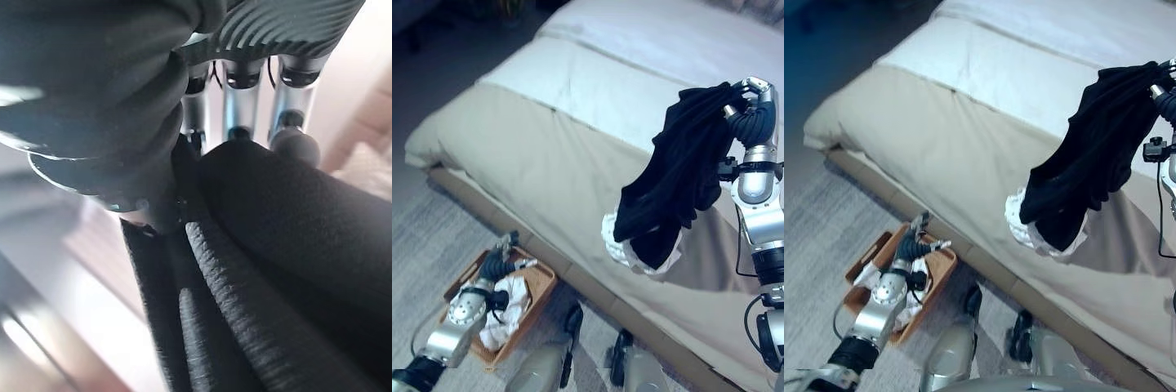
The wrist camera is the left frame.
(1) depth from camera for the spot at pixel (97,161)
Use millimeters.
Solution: 65 millimeters.
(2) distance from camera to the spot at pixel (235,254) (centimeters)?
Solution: 6.9 centimeters.
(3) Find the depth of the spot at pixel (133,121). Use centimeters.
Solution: 5.9 centimeters.
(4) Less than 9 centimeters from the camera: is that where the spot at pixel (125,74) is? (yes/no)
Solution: Yes.
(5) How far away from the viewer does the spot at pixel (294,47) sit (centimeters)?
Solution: 8.2 centimeters.
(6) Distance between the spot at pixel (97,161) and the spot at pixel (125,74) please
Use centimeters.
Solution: 2.3 centimeters.
